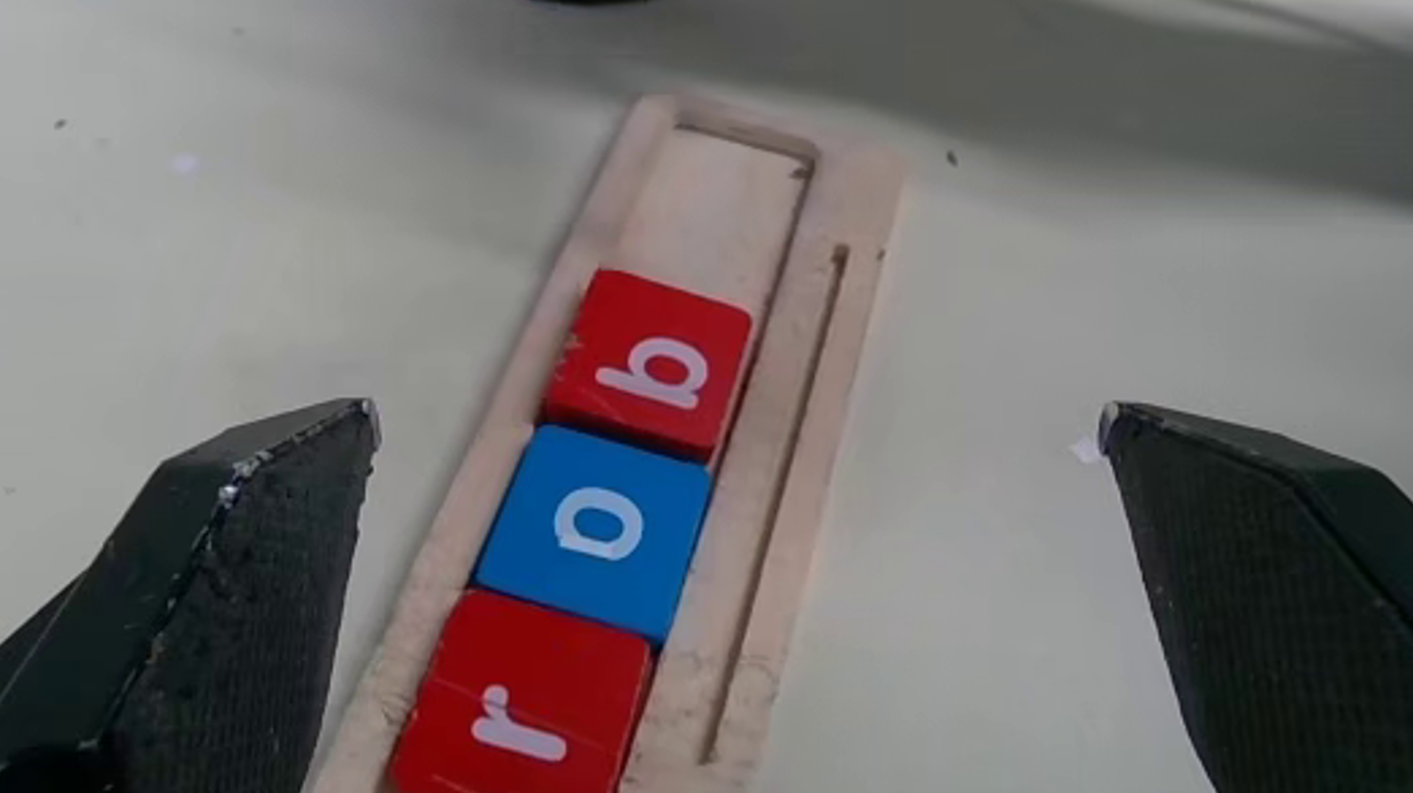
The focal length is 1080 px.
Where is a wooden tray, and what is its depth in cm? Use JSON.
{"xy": [824, 263], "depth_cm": 21.1}
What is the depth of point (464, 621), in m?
0.160
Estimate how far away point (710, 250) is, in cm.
21.2
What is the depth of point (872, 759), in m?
0.159
